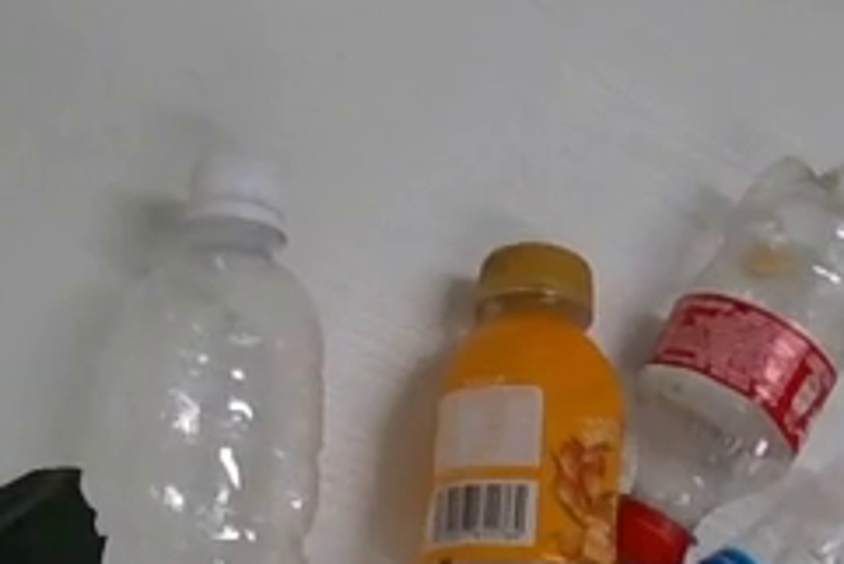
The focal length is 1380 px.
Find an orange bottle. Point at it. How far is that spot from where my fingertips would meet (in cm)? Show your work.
Where the fingertips would meet: pixel (502, 499), depth ~ 14.9 cm
Orange bottle: pixel (520, 537), depth ~ 40.0 cm
Forward = object depth - fingertip depth = 40.0 - 14.9 = 25.1 cm
Right of the fingertips ~ -0.5 cm
Down from the fingertips ~ 3.9 cm
Total distance = sqrt(forward**2 + right**2 + down**2) = sqrt(25.1**2 + (-0.5)**2 + 3.9**2) = 25.4 cm
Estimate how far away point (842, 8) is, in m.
0.58
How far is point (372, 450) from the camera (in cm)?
45.9
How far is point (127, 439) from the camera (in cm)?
42.9
